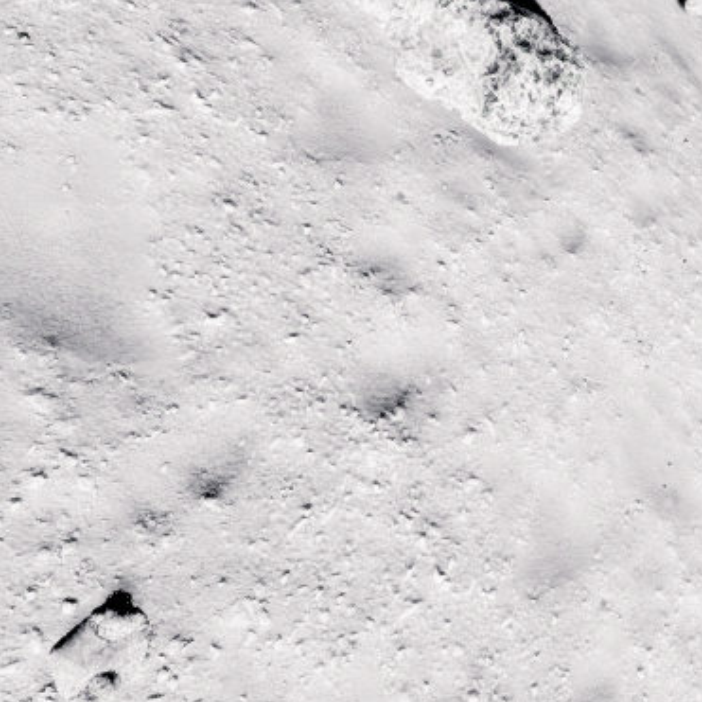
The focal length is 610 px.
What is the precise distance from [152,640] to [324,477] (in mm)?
1397

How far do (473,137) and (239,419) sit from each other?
3.66m

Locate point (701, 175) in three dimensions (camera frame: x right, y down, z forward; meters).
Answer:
(4.78, -2.40, 7.61)

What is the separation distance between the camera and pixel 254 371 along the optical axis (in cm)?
448

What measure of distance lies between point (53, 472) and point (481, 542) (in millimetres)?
3203

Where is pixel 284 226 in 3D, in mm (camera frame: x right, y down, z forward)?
(-513, -1012, 4781)

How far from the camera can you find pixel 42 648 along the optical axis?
3.71 m

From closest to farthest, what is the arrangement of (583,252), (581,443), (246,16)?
(246,16) → (581,443) → (583,252)

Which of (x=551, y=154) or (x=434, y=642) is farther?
(x=551, y=154)

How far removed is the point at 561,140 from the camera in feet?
21.3

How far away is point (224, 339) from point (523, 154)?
3.84 m

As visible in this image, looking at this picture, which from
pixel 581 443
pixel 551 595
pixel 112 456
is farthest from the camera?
pixel 581 443

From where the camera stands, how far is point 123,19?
4.47 m

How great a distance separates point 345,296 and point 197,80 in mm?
2058

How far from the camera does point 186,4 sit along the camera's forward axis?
4727mm

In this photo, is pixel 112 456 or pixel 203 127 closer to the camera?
pixel 112 456

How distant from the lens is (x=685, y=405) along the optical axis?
666 cm

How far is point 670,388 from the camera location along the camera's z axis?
658 centimetres

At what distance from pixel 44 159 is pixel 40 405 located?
62.9 inches

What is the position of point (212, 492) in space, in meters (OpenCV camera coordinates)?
(-0.88, 0.89, 4.22)

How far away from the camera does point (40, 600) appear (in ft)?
12.2

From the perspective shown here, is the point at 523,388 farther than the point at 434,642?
Yes

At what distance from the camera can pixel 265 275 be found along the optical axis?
4.64 metres
